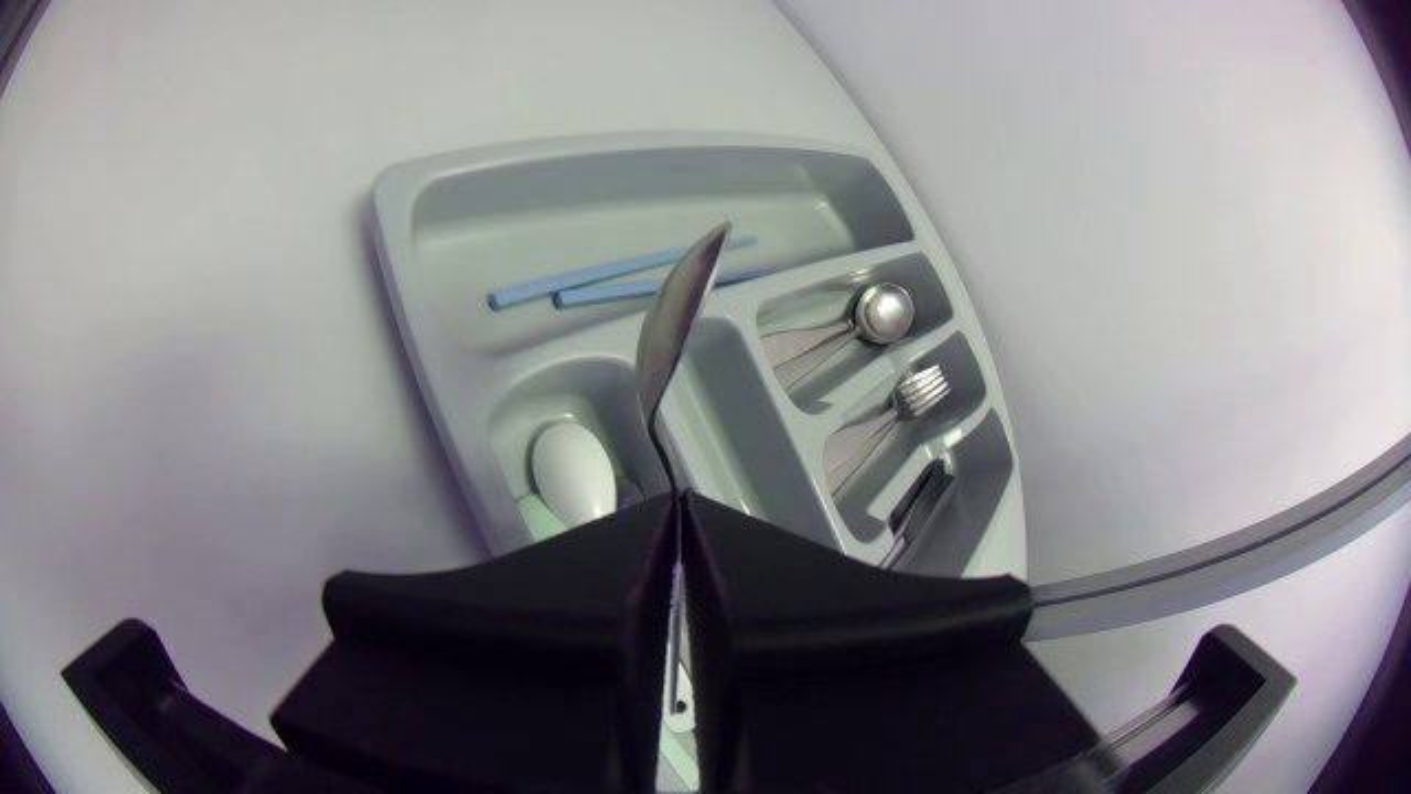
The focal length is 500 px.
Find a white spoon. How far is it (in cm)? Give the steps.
Pixel: (569, 468)
Endpoints: (534, 484), (609, 459)
Size in the image = √((609 − 534)² + (484 − 459)²) = 79 px
Real size ≈ 2.9 cm
Depth = focal length × real size ÷ size in the image = 500 × 2.9 ÷ 79 = 18.4 cm
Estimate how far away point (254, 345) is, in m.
0.125
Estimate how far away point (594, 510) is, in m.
0.169
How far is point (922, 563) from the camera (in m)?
0.275
